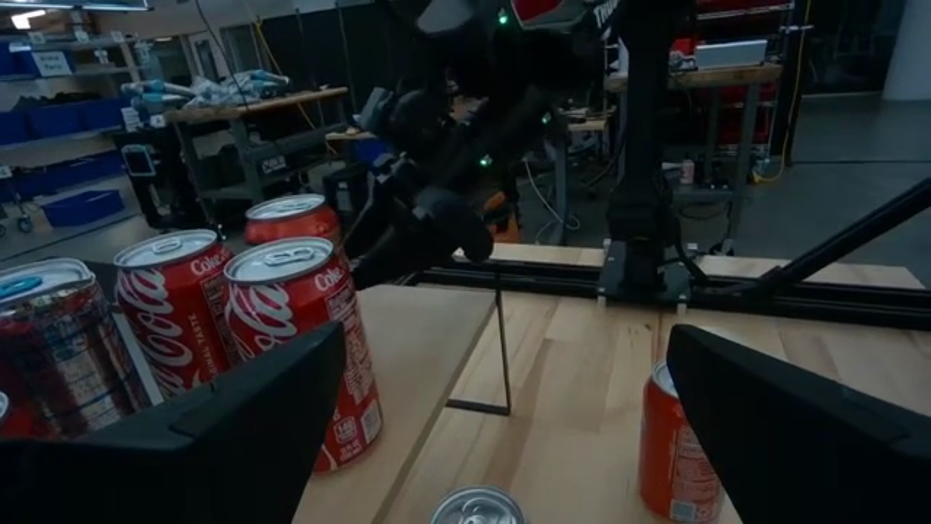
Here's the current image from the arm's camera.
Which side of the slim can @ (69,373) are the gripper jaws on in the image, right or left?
right
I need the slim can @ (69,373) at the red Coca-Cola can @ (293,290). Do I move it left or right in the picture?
right
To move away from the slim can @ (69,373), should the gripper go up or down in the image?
up
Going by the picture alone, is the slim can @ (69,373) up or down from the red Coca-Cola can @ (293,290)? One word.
down
